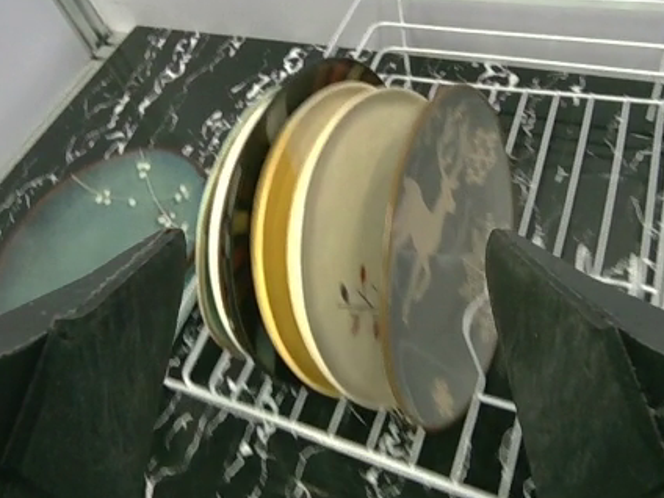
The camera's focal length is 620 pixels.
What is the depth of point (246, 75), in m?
0.731
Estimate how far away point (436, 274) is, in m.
0.386
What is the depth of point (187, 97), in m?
0.729
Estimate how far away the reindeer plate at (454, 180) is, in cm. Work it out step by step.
True size ≈ 20.9 cm
Edge pixels: (423, 426), (468, 86)
Size in pixels = √((468 − 423)² + (426 − 86)²) = 343 px
Distance = focal length × true size ÷ size in pixels = 620 × 20.9 ÷ 343 = 37.8 cm
